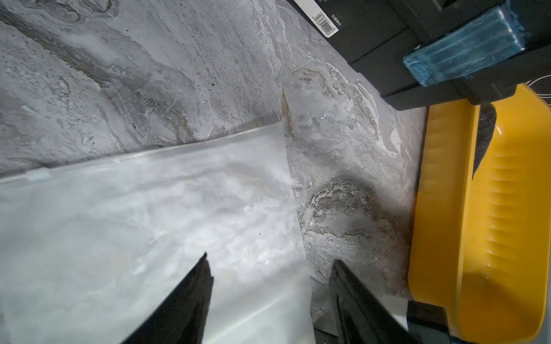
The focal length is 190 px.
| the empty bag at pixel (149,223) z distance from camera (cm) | 17.7 |
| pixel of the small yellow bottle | Not in this picture. |
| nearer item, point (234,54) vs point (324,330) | point (234,54) |
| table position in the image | (343,148) |
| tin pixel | Not in the image. |
